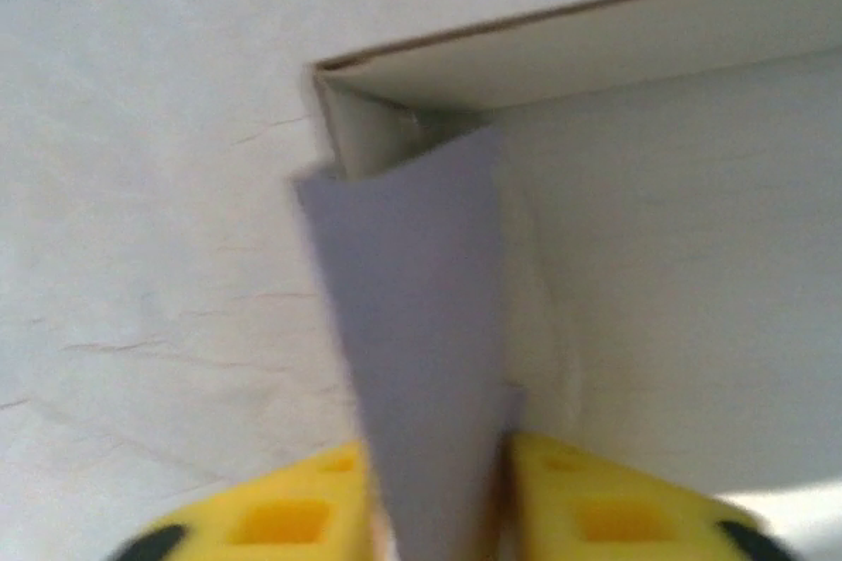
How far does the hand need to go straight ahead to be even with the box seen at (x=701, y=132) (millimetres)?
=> 31 mm.
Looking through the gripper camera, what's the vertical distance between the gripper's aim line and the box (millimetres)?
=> Up by 49 mm.
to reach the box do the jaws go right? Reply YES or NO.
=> YES.
